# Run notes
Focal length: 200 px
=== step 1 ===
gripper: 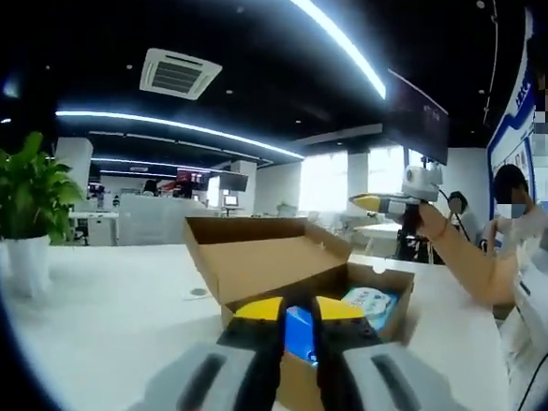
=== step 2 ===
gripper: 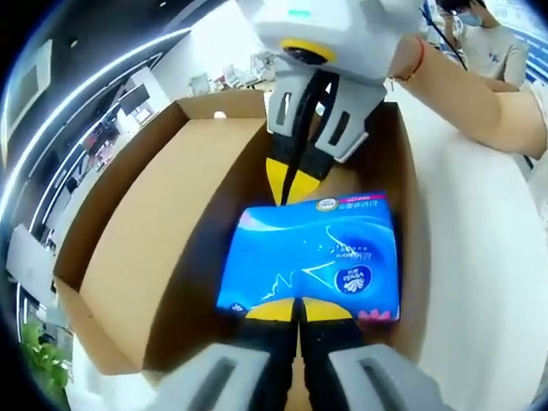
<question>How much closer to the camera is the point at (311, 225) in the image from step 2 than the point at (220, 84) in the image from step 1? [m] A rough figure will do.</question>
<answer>2.3</answer>
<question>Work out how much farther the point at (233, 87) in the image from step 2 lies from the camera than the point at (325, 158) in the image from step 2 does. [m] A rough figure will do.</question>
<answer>3.3</answer>
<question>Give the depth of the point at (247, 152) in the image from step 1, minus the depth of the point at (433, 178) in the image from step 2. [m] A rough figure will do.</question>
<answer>5.4</answer>
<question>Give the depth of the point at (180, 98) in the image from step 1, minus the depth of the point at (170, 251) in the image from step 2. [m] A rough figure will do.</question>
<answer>2.5</answer>
